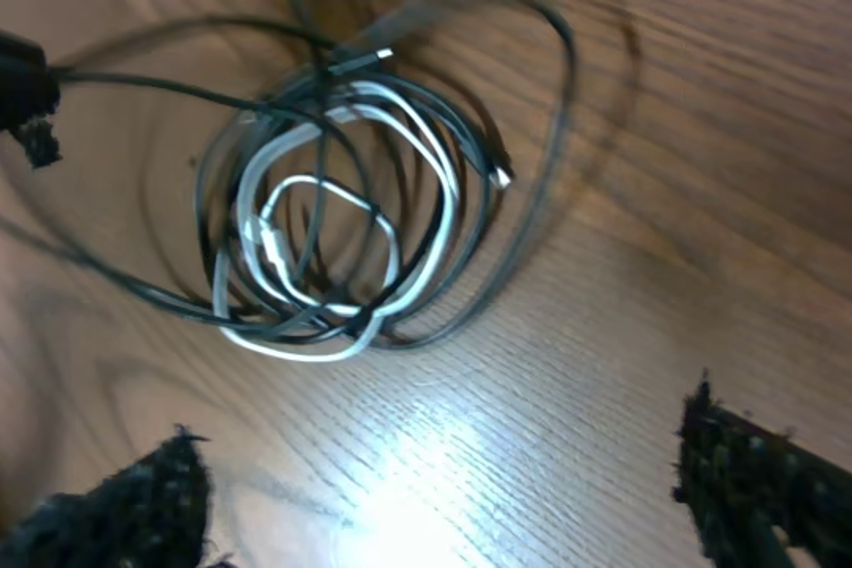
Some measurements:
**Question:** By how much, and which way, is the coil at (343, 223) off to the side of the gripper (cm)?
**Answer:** Left: 4.4 cm.

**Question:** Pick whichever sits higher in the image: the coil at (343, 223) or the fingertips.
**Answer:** The coil at (343, 223).

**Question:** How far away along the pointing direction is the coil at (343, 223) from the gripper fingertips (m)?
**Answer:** 0.186 m.

